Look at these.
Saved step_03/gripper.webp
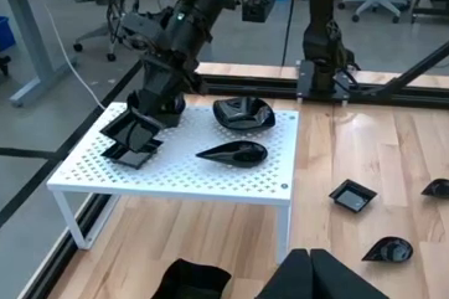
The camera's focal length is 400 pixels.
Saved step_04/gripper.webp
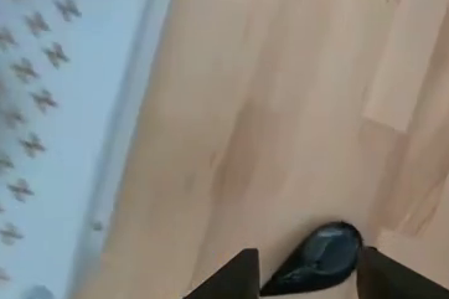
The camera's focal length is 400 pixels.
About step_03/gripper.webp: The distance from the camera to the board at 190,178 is 525 millimetres.
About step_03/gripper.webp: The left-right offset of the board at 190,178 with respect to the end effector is 122 millimetres left.
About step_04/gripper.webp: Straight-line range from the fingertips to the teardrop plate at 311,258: 194 millimetres.
